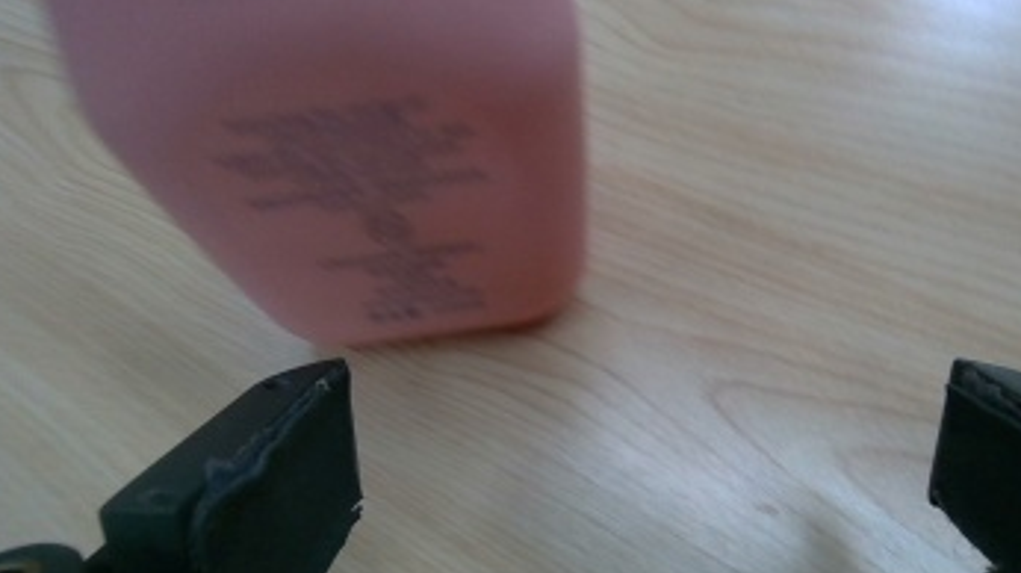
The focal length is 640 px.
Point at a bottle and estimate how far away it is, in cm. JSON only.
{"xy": [340, 128], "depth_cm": 8.4}
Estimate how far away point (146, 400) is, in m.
0.139
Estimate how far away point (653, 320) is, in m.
0.143
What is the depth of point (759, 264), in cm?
14.8
